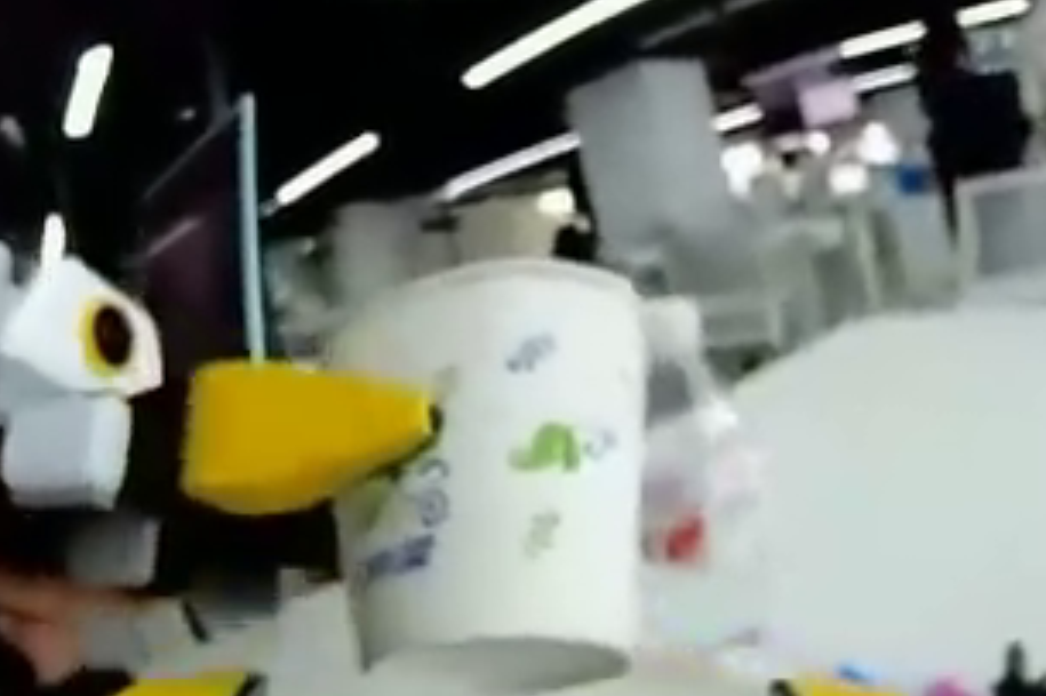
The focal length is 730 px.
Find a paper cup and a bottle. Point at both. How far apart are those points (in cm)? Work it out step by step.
Paper cup: at (488, 553), depth ~ 11.8 cm
Bottle: at (701, 461), depth ~ 29.6 cm
Difference across the image ~ 8.5 cm
Depth difference = 29.6 - 11.8 = 17.8 cm
Total distance = sqrt(difference across the image**2 + depth difference**2) = sqrt(8.5**2 + 17.8**2) = 19.7 cm
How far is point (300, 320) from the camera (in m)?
5.917
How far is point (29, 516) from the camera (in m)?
0.180
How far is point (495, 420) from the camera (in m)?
0.131
